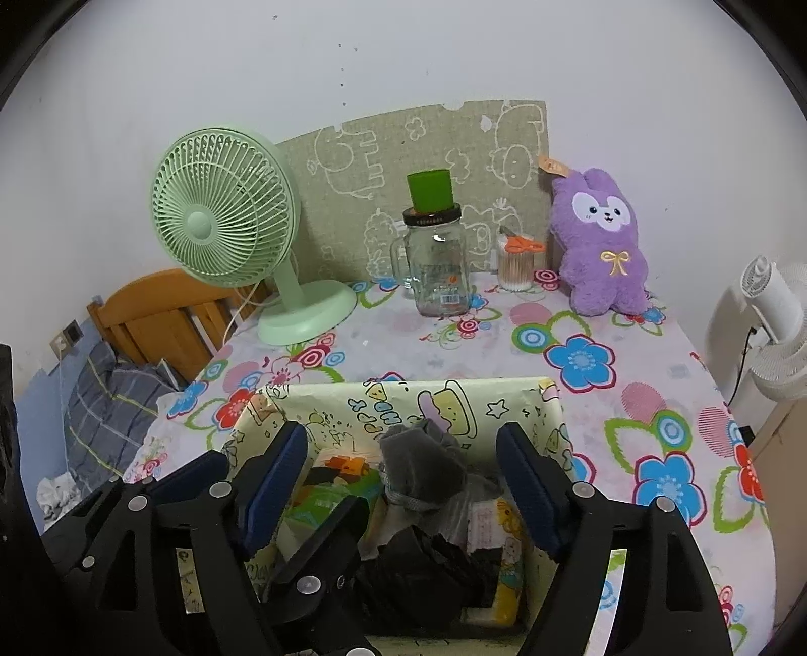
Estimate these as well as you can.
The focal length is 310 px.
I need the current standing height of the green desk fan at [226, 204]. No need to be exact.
I'd say 30cm.

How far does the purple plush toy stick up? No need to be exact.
I'd say 16cm.

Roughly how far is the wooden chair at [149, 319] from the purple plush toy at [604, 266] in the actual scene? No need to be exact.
Roughly 108cm.

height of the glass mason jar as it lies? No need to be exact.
It stands 13cm high.

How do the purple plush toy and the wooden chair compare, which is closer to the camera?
The purple plush toy is in front.

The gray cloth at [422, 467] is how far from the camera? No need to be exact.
Around 17cm.

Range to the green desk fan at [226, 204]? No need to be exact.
Approximately 27cm.

